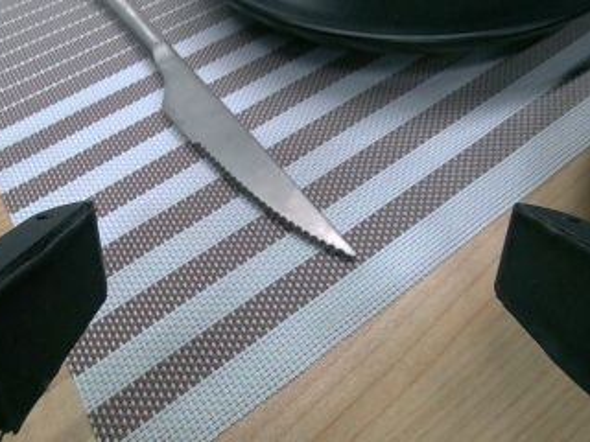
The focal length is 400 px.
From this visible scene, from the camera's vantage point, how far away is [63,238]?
0.225 feet

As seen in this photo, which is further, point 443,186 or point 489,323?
point 443,186

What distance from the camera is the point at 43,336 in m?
0.06

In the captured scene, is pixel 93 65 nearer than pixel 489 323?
No

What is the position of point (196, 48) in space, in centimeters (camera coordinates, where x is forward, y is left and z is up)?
(18.1, 4.6, 8.0)

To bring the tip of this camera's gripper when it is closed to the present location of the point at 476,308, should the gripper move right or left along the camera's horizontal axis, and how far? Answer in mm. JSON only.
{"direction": "right", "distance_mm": 49}

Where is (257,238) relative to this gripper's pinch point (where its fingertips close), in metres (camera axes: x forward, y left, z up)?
(0.019, 0.017, 0.001)

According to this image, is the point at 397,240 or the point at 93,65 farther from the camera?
the point at 93,65

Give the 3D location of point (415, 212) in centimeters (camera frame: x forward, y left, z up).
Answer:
(13.5, -4.0, 0.3)

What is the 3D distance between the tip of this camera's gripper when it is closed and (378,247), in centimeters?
2.8

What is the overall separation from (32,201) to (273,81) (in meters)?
0.11

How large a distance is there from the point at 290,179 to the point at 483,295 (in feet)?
0.23

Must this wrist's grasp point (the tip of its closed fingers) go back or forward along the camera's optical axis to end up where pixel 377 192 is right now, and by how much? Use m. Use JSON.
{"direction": "forward", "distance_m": 0.027}

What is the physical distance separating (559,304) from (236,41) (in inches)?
6.47

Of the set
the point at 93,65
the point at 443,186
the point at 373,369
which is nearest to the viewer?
the point at 373,369

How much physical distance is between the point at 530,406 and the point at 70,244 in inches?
4.60

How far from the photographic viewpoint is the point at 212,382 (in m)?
0.11

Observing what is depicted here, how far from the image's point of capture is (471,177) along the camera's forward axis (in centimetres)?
14.2

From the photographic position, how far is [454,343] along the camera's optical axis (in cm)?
11.4

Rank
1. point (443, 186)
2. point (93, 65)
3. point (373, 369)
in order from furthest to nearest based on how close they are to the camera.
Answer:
point (93, 65) > point (443, 186) > point (373, 369)

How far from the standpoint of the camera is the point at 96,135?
15.7cm

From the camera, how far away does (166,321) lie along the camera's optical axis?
0.12 m

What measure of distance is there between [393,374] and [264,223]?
0.199 feet

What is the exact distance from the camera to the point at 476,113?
0.16 meters

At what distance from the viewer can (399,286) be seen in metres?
0.12

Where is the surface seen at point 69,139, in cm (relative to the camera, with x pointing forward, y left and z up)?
(15.6, 9.2, 3.3)

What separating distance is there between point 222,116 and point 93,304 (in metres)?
0.10
